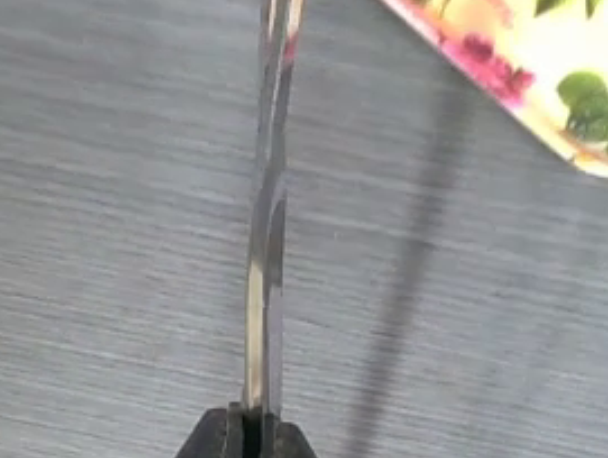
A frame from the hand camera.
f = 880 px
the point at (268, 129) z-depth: 26.6 centimetres
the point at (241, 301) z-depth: 26.6 centimetres
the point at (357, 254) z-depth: 26.9 centimetres
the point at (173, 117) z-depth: 26.5 centimetres
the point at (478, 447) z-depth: 27.1 centimetres
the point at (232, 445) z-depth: 12.3 centimetres
